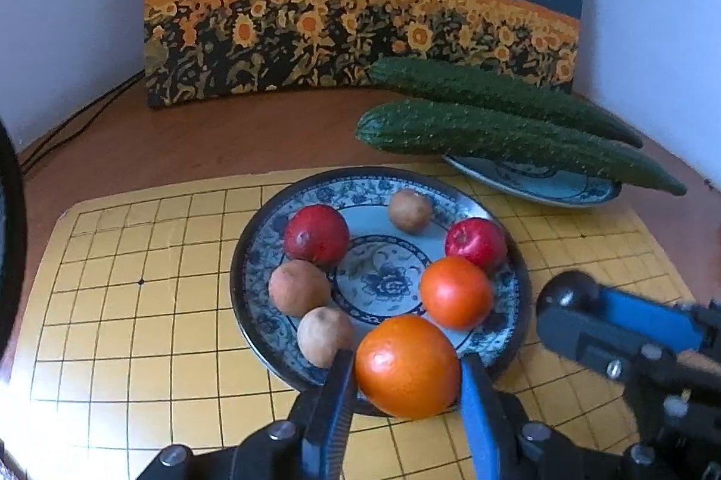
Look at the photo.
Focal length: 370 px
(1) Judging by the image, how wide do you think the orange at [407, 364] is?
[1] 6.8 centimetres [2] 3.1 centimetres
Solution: 2
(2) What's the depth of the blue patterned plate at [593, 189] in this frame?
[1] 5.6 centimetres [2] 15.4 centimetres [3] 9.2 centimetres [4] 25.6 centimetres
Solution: 4
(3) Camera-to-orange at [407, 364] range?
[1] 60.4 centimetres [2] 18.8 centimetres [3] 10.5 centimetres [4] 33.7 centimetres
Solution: 3
